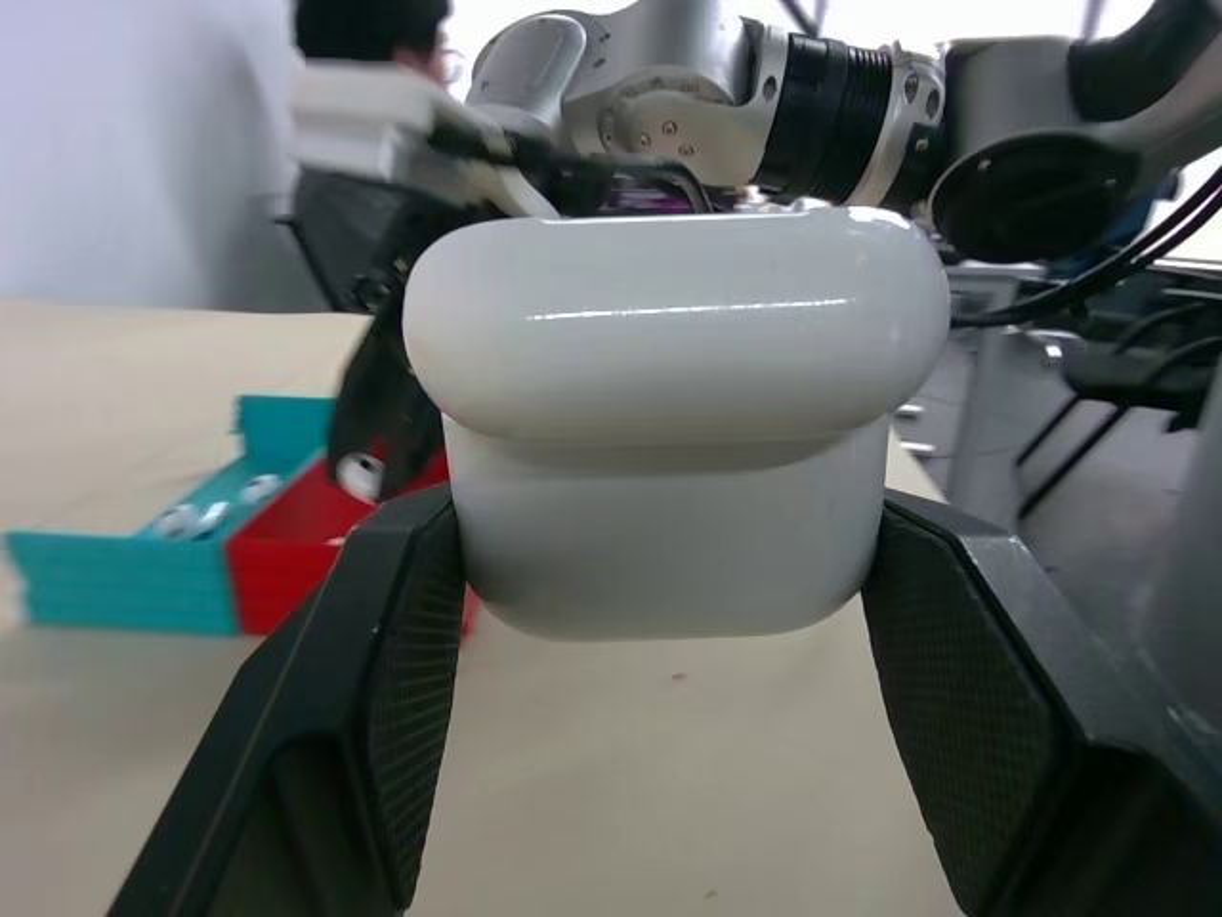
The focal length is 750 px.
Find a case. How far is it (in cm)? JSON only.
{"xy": [669, 409], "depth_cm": 7.3}
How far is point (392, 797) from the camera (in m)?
0.064
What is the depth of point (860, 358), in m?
0.070
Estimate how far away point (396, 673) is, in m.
0.066
